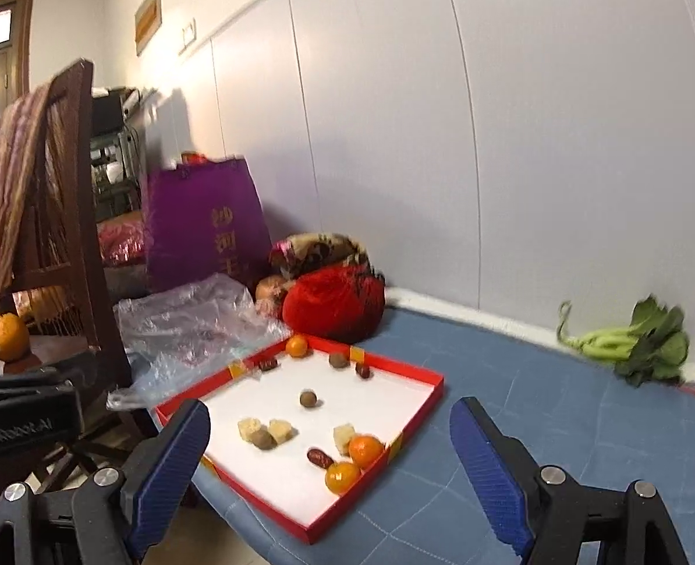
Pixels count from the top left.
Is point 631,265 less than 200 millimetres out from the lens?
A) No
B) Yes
A
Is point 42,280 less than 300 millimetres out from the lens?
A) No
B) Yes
A
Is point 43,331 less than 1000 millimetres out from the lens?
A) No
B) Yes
B
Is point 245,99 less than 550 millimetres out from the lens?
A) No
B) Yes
A
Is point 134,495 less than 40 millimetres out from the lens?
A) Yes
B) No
B
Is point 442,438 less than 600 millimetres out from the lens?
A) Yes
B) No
A
